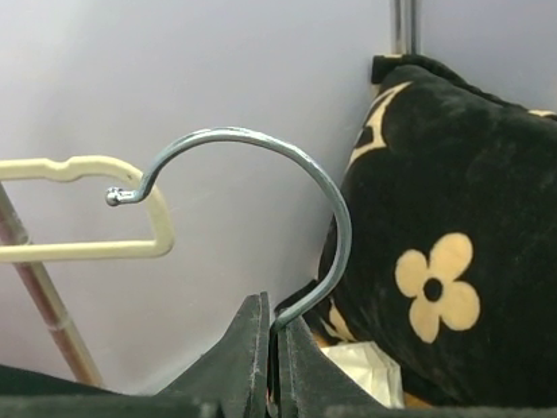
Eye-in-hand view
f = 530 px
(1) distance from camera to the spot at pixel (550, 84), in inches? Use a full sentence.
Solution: The range from the camera to the spot at pixel (550, 84) is 24.8 in.
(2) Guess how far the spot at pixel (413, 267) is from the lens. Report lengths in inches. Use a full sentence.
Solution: Seen from the camera, the spot at pixel (413, 267) lies at a depth of 21.6 in.
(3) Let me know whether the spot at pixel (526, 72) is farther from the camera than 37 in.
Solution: no
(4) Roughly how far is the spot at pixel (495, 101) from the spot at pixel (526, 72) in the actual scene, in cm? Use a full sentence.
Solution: The distance from the spot at pixel (495, 101) to the spot at pixel (526, 72) is 4.8 cm.
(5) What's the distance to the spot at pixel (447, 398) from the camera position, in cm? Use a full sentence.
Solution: From the lens, the spot at pixel (447, 398) is about 61.2 cm away.
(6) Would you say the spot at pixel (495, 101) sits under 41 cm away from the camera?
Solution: no
